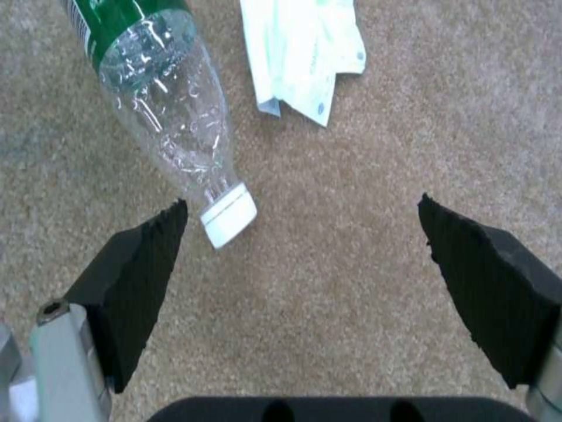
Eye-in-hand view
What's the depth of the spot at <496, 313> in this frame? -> 0.083 m
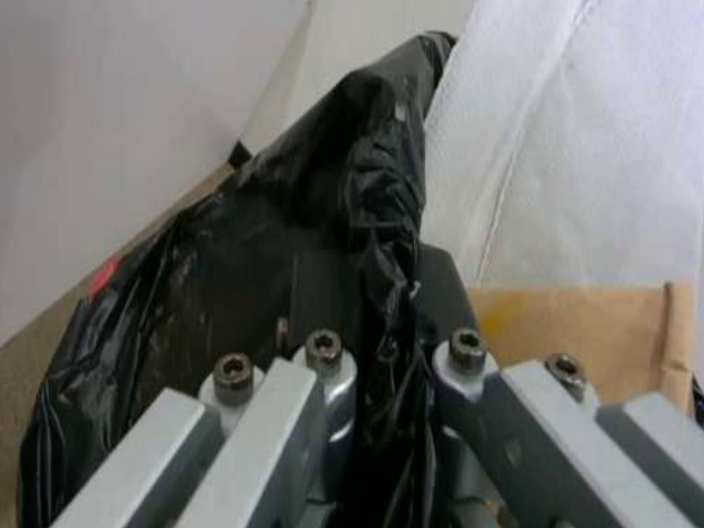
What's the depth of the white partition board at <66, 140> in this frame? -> 0.392 m
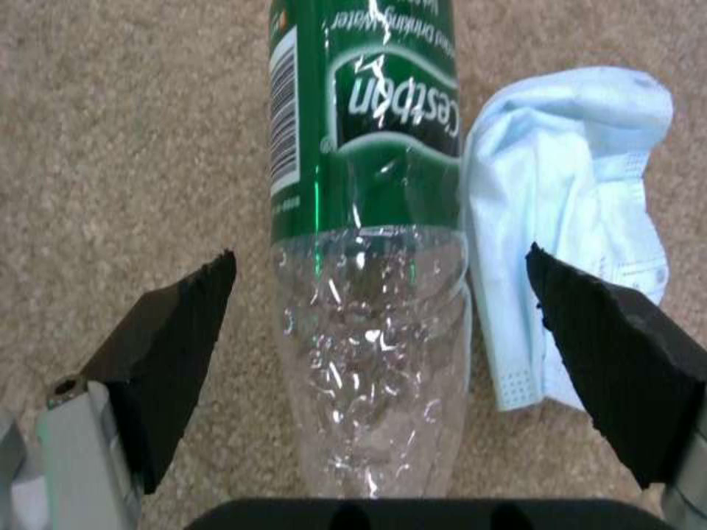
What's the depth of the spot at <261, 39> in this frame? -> 0.163 m
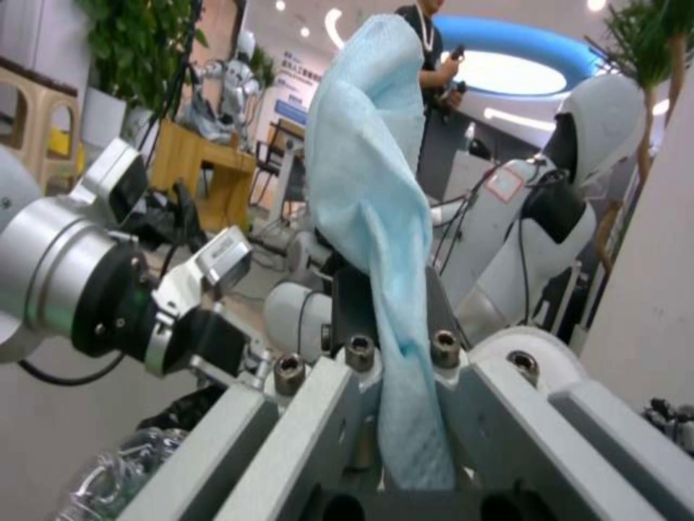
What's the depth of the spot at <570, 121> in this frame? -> 0.869 m
